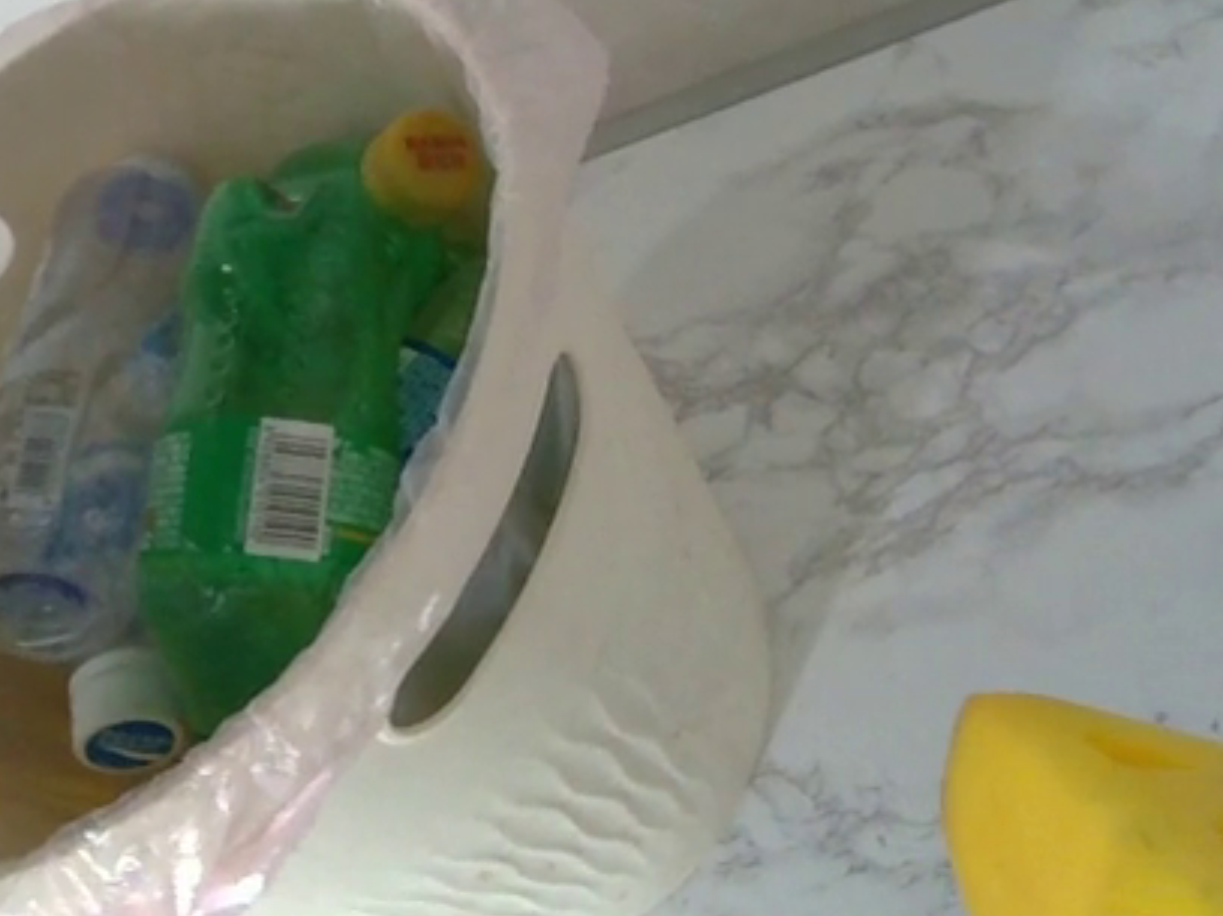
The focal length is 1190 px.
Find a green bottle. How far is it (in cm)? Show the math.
Location: (317, 256)
Opposite edges: (179, 384), (396, 445)
Size in pixels = √((396 - 179)² + (445 - 384)²) = 225 px
Real size ≈ 5.4 cm
Depth = focal length × real size / size in pixels = 1190 × 5.4 / 225 = 28.6 cm
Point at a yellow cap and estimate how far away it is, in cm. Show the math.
Location: (422, 166)
Opposite edges: (423, 112), (423, 223)
Size in pixels = 223 - 112 = 111 px
Real size ≈ 3.1 cm
Depth = focal length × real size / size in pixels = 1190 × 3.1 / 111 = 33.2 cm
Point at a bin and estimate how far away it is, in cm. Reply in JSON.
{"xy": [515, 824], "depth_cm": 31.2}
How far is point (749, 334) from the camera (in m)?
0.555
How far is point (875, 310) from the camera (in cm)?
53.3
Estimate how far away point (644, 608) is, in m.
0.322
